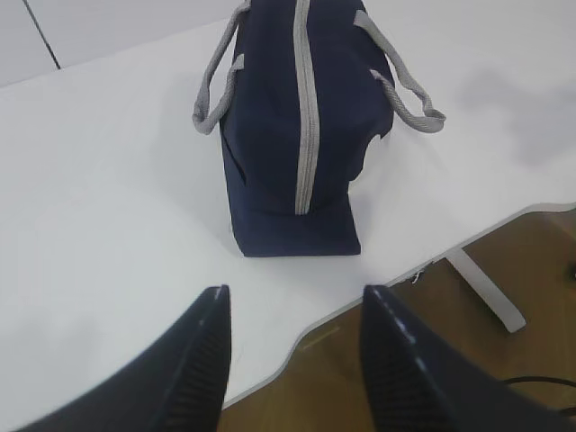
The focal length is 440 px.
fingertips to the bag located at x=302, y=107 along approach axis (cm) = 27
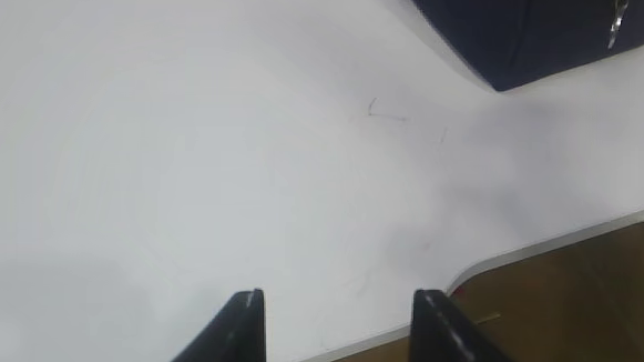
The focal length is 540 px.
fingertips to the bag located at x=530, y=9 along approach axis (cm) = 30
